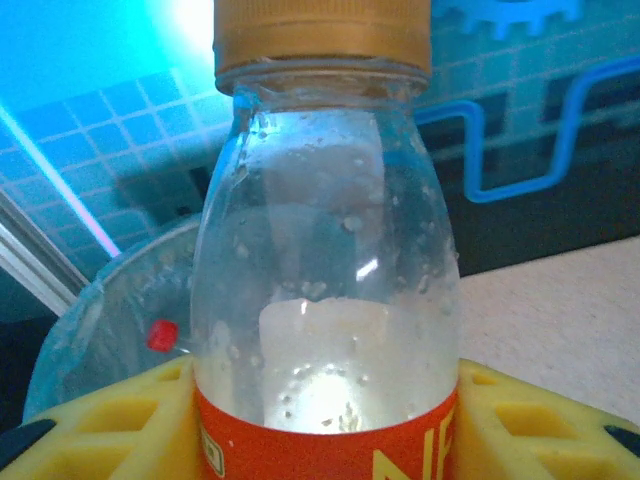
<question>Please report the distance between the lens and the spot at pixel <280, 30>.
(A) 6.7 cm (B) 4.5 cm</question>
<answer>(A) 6.7 cm</answer>
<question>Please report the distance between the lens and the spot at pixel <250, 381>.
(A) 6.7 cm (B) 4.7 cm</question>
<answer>(A) 6.7 cm</answer>
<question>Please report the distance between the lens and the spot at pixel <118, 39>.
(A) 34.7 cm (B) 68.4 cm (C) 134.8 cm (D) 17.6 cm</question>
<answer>(A) 34.7 cm</answer>
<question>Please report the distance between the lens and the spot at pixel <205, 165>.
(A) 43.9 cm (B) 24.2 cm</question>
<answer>(A) 43.9 cm</answer>
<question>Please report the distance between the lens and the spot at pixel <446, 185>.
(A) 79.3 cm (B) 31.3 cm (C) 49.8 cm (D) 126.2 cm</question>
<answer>(C) 49.8 cm</answer>
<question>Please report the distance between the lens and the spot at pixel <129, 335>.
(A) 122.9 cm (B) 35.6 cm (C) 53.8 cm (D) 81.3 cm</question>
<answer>(B) 35.6 cm</answer>
